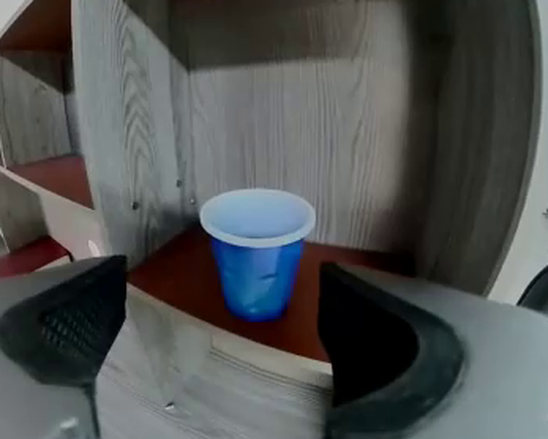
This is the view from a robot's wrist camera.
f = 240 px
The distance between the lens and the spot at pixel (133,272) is 7.8 inches.
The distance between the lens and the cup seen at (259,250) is 5.2 inches.
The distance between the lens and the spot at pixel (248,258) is 5.4 inches.
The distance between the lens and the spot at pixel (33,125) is 10.1 inches.
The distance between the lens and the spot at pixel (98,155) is 5.7 inches.
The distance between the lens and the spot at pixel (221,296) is 7.4 inches.
